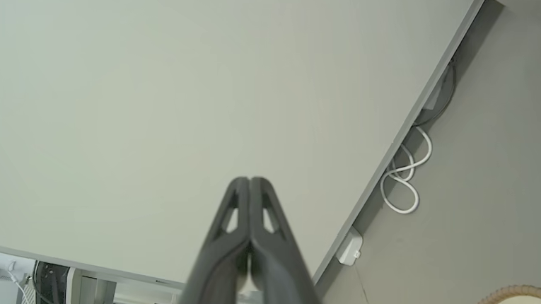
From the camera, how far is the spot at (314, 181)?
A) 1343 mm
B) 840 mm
B) 840 mm
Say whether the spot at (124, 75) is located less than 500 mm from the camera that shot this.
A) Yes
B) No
B) No
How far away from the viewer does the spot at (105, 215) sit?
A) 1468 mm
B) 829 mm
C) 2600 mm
B) 829 mm
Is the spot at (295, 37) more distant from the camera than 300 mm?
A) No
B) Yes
B) Yes
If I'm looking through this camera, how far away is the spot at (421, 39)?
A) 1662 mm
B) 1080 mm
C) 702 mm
C) 702 mm
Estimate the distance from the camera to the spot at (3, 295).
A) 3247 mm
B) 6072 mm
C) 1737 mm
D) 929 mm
D) 929 mm
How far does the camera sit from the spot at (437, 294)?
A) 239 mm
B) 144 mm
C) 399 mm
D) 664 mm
D) 664 mm
